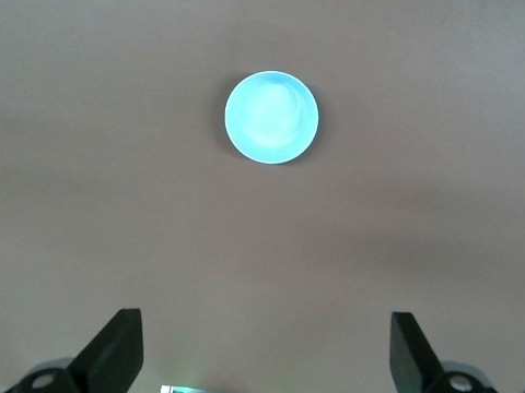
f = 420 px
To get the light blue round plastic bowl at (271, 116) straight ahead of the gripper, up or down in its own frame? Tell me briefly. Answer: Shift up.
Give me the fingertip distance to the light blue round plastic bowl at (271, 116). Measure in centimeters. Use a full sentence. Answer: Right now, the light blue round plastic bowl is 43.9 cm from the gripper tips.
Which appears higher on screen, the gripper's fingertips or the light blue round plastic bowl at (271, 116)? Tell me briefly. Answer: In the picture, the light blue round plastic bowl at (271, 116) appears higher than the gripper's fingertips.
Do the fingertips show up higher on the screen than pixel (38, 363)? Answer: Yes.
